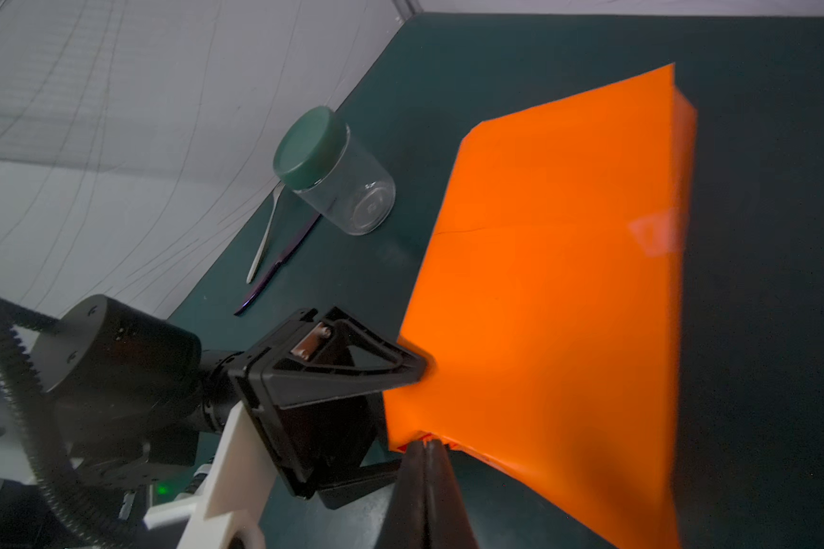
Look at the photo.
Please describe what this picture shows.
A black robotic gripper is beside a large orange sheet-like item on a dark green surface, with a lidded clear jar and slender utensils nearby.
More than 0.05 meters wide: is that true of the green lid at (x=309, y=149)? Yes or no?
Yes.
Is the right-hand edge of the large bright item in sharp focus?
No, its right-hand edge appears somewhat blurred.
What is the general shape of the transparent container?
Roughly cylindrical
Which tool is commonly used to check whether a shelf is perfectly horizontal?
A spirit level
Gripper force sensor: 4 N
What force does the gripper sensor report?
4 N
